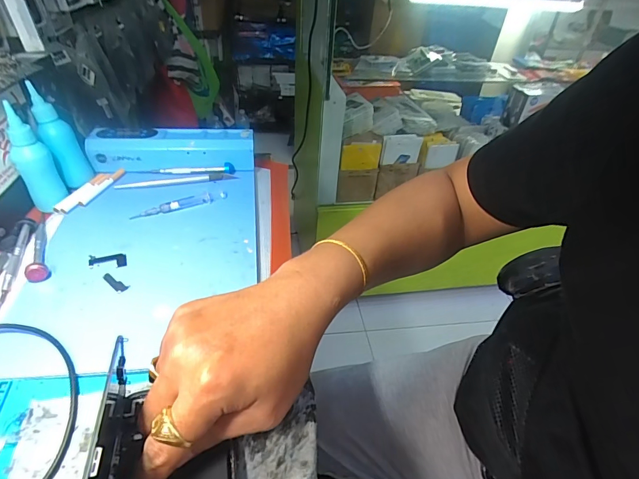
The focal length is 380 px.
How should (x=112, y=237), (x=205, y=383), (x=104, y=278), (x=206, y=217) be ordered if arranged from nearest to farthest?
(x=205, y=383)
(x=104, y=278)
(x=112, y=237)
(x=206, y=217)

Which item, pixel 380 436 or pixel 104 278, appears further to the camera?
pixel 380 436

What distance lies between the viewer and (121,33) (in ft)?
3.360

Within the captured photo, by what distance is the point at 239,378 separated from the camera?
0.207 metres

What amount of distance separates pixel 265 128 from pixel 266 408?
2.591 m

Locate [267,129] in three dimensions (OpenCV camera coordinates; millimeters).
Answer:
(-362, -774, 2652)

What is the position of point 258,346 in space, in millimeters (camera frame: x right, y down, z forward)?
(-36, 63, 221)

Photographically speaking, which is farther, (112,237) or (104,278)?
(112,237)

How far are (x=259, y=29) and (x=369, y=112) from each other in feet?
5.992

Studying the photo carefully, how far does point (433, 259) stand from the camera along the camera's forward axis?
0.395 metres

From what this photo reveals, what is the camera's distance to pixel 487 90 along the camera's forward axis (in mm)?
1497

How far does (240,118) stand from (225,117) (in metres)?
0.097

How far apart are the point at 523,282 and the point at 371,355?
2.689ft

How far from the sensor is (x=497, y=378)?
40.3cm

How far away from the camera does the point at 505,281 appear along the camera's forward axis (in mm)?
587

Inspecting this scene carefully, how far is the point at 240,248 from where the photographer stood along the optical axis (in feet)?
1.322

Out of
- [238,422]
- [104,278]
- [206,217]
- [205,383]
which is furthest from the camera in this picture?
[206,217]

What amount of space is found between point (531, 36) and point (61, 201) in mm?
1834

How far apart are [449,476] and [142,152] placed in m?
0.569

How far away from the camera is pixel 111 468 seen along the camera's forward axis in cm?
23.0

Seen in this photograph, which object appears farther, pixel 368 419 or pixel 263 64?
pixel 263 64

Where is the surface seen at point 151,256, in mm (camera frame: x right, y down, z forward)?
(-171, 17, 384)

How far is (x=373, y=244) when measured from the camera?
31.4cm
